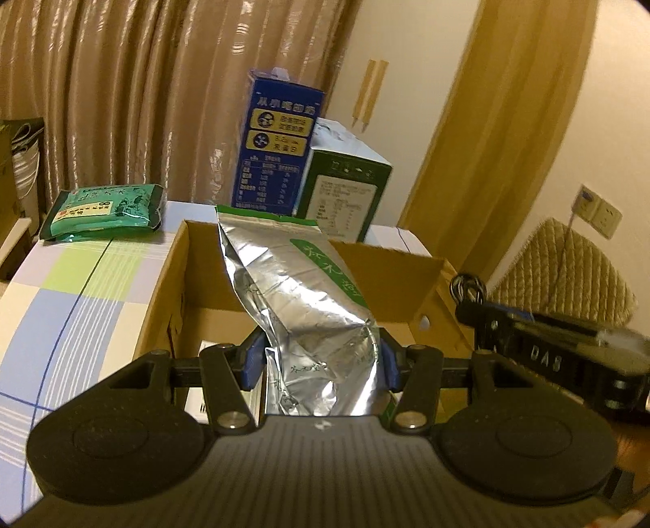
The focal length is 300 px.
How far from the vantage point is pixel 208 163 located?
1.28 m

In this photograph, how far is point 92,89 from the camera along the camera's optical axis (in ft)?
2.85

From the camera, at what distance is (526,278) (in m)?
0.77

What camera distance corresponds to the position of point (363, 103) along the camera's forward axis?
88.0 cm

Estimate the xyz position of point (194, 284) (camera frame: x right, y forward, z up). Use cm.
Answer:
(-15.2, 33.5, -3.1)

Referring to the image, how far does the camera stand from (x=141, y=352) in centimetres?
16.2

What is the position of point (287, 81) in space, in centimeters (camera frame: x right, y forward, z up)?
(-4.3, 31.8, 21.4)

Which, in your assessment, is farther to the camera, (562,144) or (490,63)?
(562,144)

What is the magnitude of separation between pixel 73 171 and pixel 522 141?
1.78 metres

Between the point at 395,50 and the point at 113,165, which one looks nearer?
the point at 395,50

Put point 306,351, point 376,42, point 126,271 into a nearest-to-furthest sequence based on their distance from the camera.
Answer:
1. point 306,351
2. point 126,271
3. point 376,42

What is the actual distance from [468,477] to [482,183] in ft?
2.65

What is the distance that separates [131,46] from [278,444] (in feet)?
4.73

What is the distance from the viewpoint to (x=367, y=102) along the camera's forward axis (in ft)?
2.83

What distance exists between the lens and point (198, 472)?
4.2 cm

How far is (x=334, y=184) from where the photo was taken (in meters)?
0.41

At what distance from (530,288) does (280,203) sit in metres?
0.78

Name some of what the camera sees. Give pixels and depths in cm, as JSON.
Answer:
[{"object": "green-and-white carton", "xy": [345, 191], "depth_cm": 42.3}, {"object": "quilted chair", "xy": [569, 272], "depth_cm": 63.1}, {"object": "green packet", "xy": [104, 211], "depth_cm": 37.8}, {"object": "blue carton", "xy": [276, 150], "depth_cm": 36.9}, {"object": "open cardboard box", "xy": [400, 268], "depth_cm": 37.1}, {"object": "silver foil pouch", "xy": [301, 301], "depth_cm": 12.9}]
